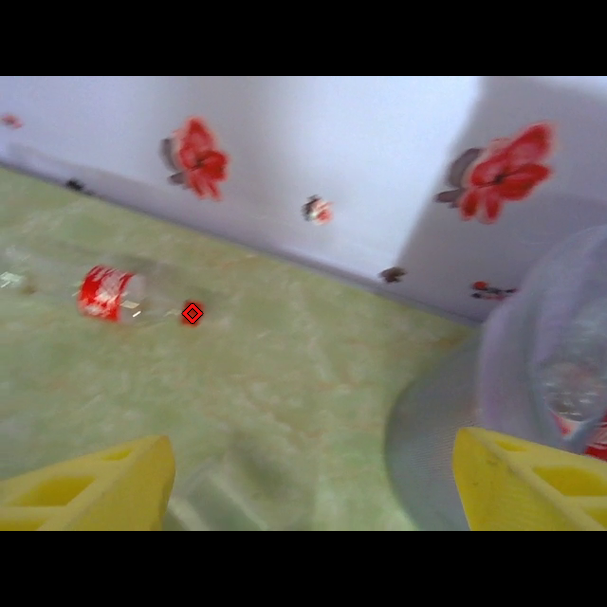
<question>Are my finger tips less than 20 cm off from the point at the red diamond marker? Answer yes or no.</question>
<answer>No</answer>
